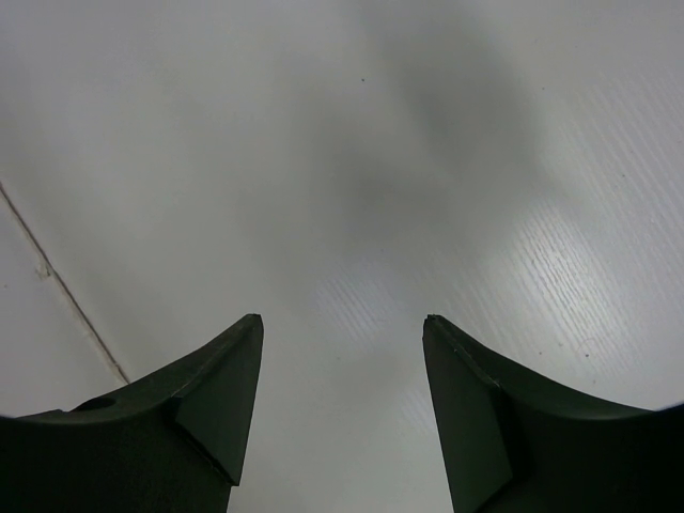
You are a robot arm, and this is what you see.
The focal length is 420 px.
Question: Depth reading at the point at (82, 379)? Answer in a sentence.
Answer: Seen from the camera, the point at (82, 379) lies at a depth of 38.8 cm.

Question: How far back from the lens is the point at (540, 102)? Answer in a sentence.
Answer: Judging by eye, the point at (540, 102) is 23.1 cm from the camera.

Question: Could you estimate how far the point at (136, 310) is from the camera? Answer in a sentence.
Answer: Seen from the camera, the point at (136, 310) lies at a depth of 35.5 cm.

Question: What is the distance between the camera and the point at (523, 335)? Answer in a sentence.
Answer: The image puts the point at (523, 335) at a depth of 26.3 cm.

Question: Judge whether the point at (399, 393) lies more than 70 cm away from the camera.
Answer: no

Question: What depth does the camera see the point at (128, 68) at? Answer in a sentence.
Answer: The point at (128, 68) lies at roughly 30.3 cm from the camera.

Question: Where along the depth axis is the point at (373, 384), counting from the camera? Answer in a sentence.
Answer: The point at (373, 384) lies at roughly 30.3 cm from the camera.

